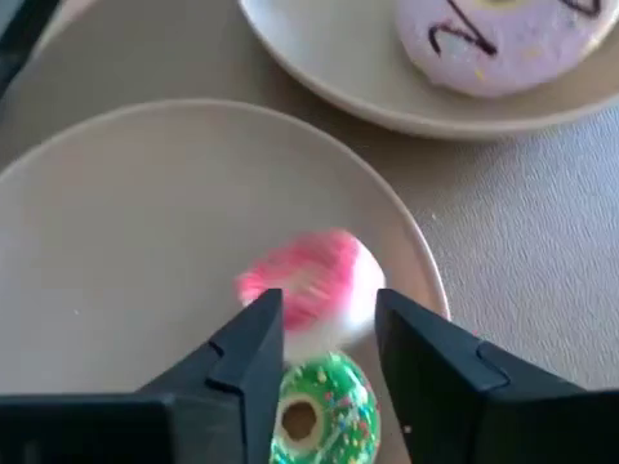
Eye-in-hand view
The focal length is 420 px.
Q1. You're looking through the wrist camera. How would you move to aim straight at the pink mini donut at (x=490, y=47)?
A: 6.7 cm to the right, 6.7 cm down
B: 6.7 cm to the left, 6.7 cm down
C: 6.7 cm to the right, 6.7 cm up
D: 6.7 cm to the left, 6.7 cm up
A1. C: 6.7 cm to the right, 6.7 cm up

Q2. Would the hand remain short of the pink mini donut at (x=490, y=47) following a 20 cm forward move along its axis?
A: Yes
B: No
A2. B: No

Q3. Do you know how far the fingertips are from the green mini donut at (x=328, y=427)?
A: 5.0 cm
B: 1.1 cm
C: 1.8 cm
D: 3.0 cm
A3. A: 5.0 cm

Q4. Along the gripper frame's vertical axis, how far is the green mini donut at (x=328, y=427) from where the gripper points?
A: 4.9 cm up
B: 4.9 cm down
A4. B: 4.9 cm down

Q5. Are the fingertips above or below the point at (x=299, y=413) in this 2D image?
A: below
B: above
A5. B: above

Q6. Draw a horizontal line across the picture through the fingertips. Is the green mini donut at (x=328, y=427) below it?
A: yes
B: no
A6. A: yes

